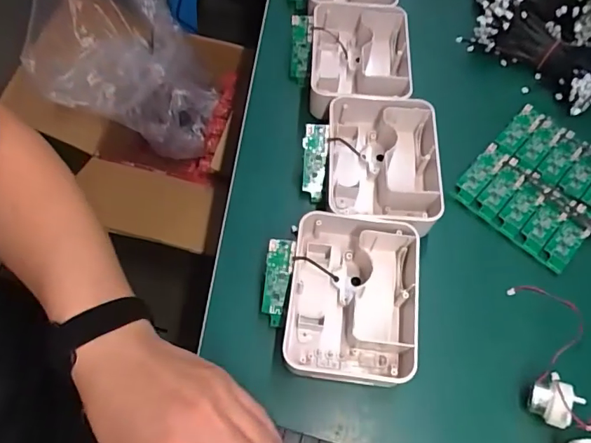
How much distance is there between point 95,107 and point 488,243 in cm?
70.3

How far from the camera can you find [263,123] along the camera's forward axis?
22.00 inches

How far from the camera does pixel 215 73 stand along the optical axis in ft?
3.437

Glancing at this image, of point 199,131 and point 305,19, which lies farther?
point 199,131

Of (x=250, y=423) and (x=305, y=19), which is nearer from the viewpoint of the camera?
(x=250, y=423)

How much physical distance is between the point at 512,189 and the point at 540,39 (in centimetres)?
18.2

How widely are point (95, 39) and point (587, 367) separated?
94.6 centimetres

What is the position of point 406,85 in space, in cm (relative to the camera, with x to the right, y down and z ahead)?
(10.9, -13.5, 46.3)

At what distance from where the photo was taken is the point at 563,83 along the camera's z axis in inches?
19.34

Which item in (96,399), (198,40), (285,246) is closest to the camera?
(96,399)

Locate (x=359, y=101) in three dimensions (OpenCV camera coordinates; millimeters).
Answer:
(61, -114, 446)

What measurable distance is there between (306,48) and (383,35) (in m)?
0.093

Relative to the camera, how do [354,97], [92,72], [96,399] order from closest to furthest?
[96,399]
[354,97]
[92,72]

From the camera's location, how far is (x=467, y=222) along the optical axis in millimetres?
440

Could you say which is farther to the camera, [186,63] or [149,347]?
[186,63]

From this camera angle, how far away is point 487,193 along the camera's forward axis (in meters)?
0.446

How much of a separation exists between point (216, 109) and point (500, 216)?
2.460ft

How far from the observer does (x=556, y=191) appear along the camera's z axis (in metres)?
0.448

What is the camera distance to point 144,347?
317 millimetres

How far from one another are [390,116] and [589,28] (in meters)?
0.256

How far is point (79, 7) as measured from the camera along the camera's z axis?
912mm

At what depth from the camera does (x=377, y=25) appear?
51.0cm

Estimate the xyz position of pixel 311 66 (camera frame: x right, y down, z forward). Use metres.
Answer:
(0.017, -0.163, 0.492)
